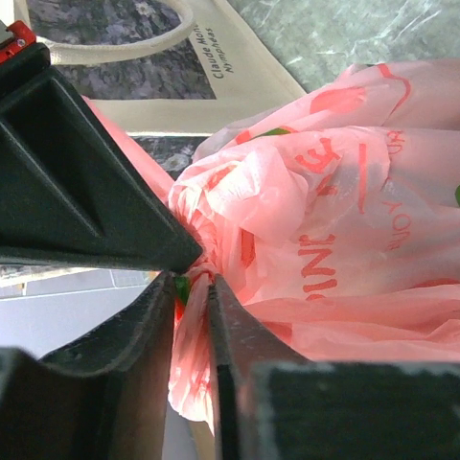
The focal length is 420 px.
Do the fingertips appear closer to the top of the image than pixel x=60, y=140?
No.
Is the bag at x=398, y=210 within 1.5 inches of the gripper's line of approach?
No
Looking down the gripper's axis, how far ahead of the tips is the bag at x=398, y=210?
Roughly 3.7 centimeters.
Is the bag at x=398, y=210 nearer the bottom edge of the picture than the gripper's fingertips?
No.
